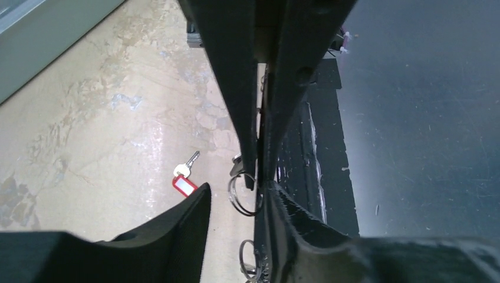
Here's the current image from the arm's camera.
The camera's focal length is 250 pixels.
Suppose the gripper grabbed at its current spot and missed the plain silver key at (183, 168); from the camera's view, was the plain silver key at (183, 168) to the right or left of the miss?
Answer:
left
With the camera's rightward direction counted as positive, is the sideways correction the gripper needs to line up with the plain silver key at (183, 168) positive or negative?
Answer:
negative
